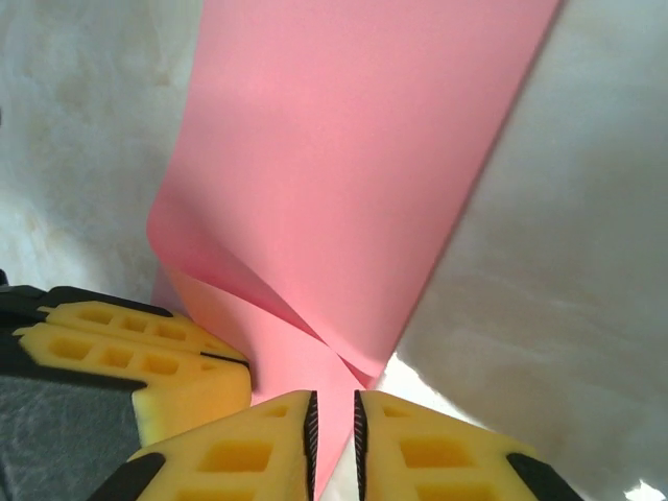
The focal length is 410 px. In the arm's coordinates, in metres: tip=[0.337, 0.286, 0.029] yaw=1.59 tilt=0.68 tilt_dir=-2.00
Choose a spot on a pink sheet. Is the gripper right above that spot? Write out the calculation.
Pink sheet: at (344, 119)
Where the gripper would land: (379, 377)
Offset right in the picture: about -0.011 m
Offset up in the picture: about 0.067 m
Picture right, in the arm's axes = (cos(yaw), sin(yaw)) = (cos(1.59), sin(1.59)) = (-0.019, 1.000)
Picture up, in the arm's axes = (-sin(yaw), cos(yaw)) = (-1.000, -0.019)
Move = offset right * picture right + offset up * picture up = -0.011 * (-0.019, 1.000) + 0.067 * (-1.000, -0.019) = (-0.067, -0.012) m
Goal = tip + move = (0.337, 0.286) + (-0.067, -0.012) = (0.270, 0.274) m
Distance to move = sqrt((-0.067)^2 + (-0.012)^2) = 0.068 m
Lined up (within 0.02 m)? 0.068 >= 0.02, so no
